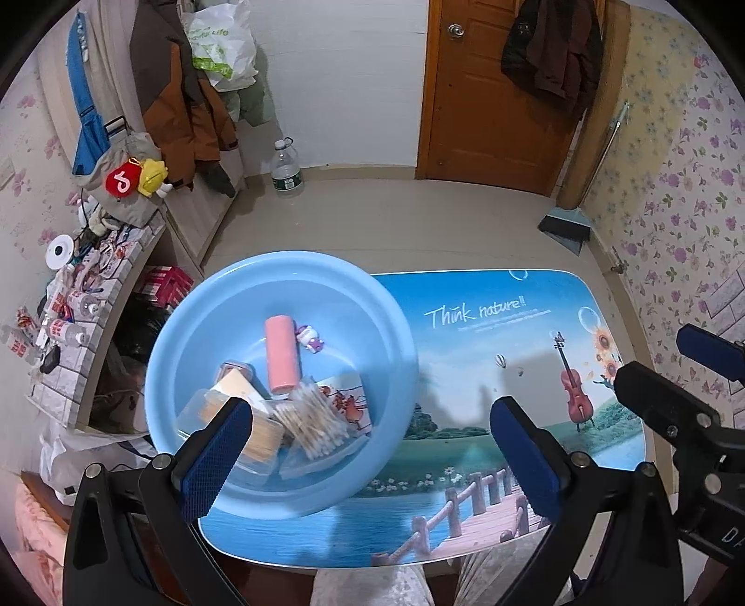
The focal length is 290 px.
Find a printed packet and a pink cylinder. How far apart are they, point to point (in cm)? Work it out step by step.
Printed packet: pixel (349, 400), depth ≈ 28.1 cm
Pink cylinder: pixel (281, 354), depth ≈ 30.0 cm
Offset across the image ≈ 8.7 cm
Depth offset = 30.0 - 28.1 = 1.9 cm
Total distance = sqrt(offset across the image^2 + depth offset^2) = sqrt(8.7^2 + 1.9^2) = 8.9 cm
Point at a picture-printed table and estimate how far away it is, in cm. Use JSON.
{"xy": [512, 317], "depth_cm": 36.1}
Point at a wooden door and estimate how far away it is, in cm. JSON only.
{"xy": [493, 93], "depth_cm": 99.8}
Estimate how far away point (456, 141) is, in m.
1.27
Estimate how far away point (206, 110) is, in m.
0.64
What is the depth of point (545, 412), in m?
0.28
